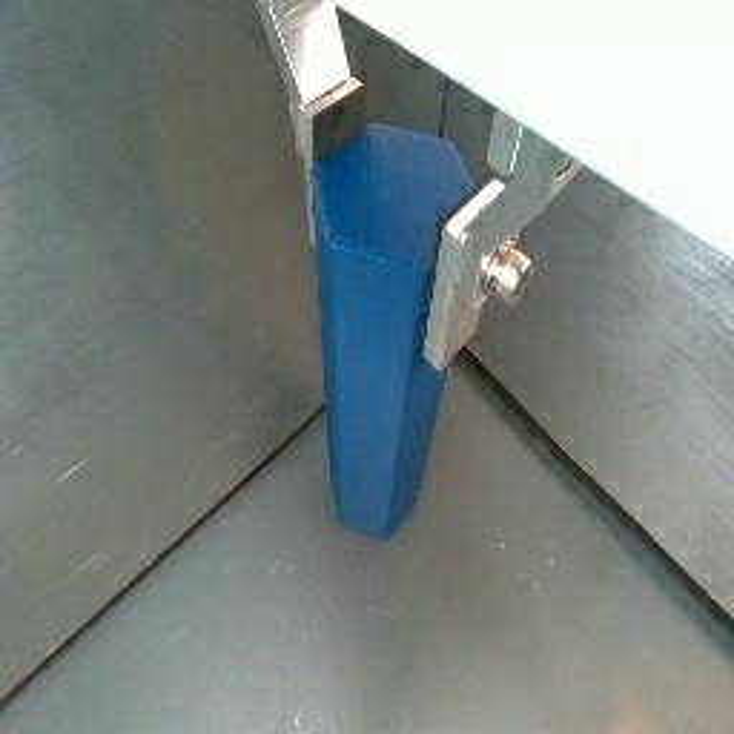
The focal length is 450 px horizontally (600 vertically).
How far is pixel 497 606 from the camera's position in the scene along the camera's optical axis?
0.733ft

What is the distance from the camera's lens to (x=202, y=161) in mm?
223

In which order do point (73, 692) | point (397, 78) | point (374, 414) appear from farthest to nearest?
point (397, 78), point (73, 692), point (374, 414)

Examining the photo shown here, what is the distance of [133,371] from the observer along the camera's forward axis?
0.700 feet

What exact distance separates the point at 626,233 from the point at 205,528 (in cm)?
25.4

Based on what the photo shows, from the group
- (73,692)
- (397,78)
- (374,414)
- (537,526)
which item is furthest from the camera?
(397,78)

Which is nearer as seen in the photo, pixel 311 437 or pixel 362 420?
pixel 362 420

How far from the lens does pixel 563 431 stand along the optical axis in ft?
0.820

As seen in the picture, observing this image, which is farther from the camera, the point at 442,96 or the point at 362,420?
the point at 442,96

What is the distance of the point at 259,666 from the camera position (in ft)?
0.690

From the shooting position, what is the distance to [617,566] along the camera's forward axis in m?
0.233

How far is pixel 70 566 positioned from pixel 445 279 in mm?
199

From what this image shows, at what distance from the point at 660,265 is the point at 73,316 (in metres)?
0.286

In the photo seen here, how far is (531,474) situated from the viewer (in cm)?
25.6

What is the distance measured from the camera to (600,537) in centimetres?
24.0

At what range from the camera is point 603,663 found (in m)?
0.212

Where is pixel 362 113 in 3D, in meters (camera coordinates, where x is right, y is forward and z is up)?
(0.001, 0.144, 0.062)

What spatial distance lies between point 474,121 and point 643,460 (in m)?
0.177

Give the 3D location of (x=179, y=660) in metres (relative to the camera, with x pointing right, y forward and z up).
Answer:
(-0.085, 0.211, -0.103)

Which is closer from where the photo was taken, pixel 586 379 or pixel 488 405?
pixel 586 379

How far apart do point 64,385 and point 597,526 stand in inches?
10.71

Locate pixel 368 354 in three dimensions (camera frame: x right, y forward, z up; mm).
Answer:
(3, 144, 4)

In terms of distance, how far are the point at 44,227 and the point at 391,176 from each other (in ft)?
0.515
